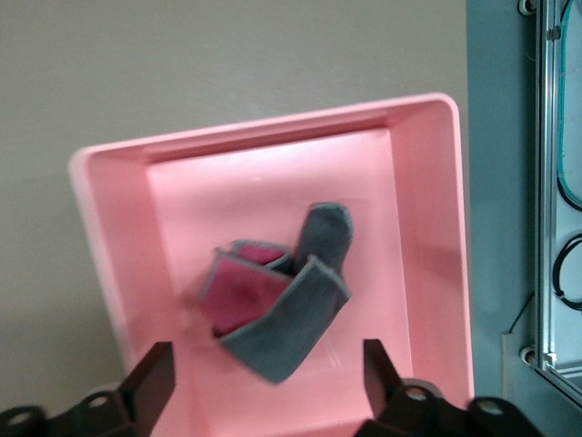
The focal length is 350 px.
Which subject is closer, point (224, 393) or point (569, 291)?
point (224, 393)

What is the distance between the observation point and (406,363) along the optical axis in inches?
14.35

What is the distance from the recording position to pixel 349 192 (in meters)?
0.326

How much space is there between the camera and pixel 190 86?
0.300 metres

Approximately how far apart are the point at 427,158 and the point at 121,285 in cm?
23.7

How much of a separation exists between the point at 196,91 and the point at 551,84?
1013 mm

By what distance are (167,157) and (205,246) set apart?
8.6 cm

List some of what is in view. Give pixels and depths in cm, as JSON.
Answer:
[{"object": "bin", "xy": [273, 129], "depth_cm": 23.9}, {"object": "cloth", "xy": [300, 314], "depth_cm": 29.3}]

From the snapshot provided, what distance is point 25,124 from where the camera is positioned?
0.297 metres

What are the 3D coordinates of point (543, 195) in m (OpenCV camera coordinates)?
(0.701, -0.069, 0.977)

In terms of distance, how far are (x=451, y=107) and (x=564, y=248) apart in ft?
3.441

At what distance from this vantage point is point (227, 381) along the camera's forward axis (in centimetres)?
35.1

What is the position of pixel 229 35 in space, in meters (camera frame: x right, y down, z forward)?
(-0.054, -0.156, 0.295)

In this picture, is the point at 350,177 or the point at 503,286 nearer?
the point at 350,177

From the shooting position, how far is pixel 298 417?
1.196 feet

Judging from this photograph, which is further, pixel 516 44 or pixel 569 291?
pixel 569 291

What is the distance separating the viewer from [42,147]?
30.1 centimetres

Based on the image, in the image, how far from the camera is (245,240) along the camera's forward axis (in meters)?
0.323
